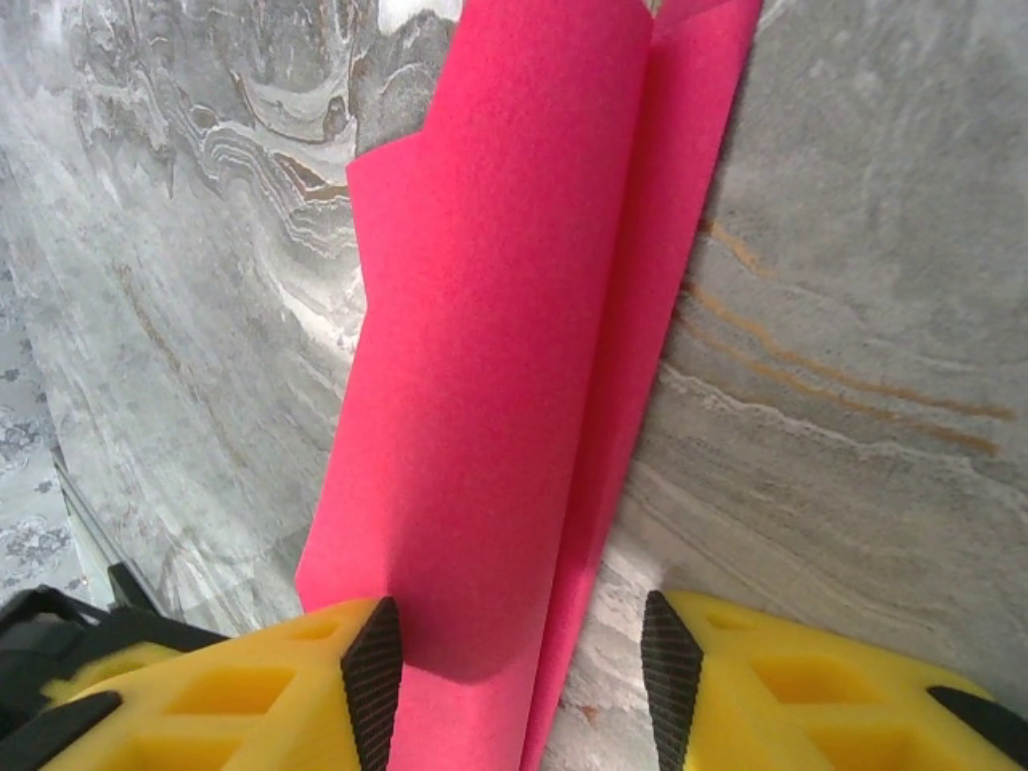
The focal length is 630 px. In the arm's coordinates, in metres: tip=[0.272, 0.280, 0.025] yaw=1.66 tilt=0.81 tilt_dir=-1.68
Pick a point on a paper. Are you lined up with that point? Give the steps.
Paper: at (526, 225)
Spot straight below the gripper: (523, 623)
Error right in the picture ≈ 0.003 m
Error up in the picture ≈ 0.058 m
Picture right, in the arm's axes = (cos(yaw), sin(yaw)) = (cos(1.66), sin(1.66)) = (-0.089, 0.996)
Picture up, in the arm's axes = (-sin(yaw), cos(yaw)) = (-0.996, -0.089)
Move = error right × picture right + error up × picture up = 0.003 × (-0.089, 0.996) + 0.058 × (-0.996, -0.089) = (-0.058, -0.002) m
Goal = tip + move = (0.272, 0.280) + (-0.058, -0.002) = (0.214, 0.278) m
Length of the move = √((-0.058)² + (-0.002)²) = 0.058 m
Lined up (within 0.02 m)? 0.058 ≥ 0.02, so no
